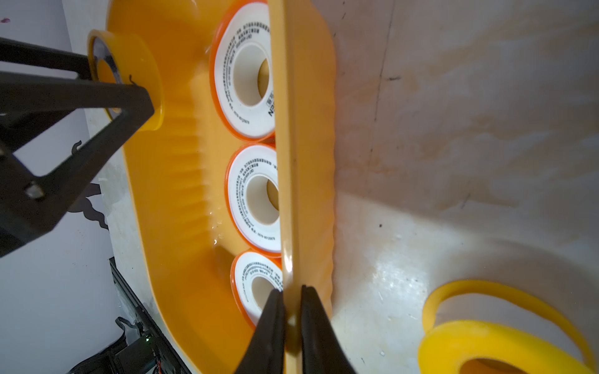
**Question:** How far left or right of the fingertips is the yellow spool at pixel (x=502, y=339) in inches?
**Answer:** Just about 3.0 inches right.

**Question:** Please tell me the depth of the yellow spool at pixel (x=502, y=339) as seen from the camera. Use inches.
**Answer:** 3.0 inches from the camera.

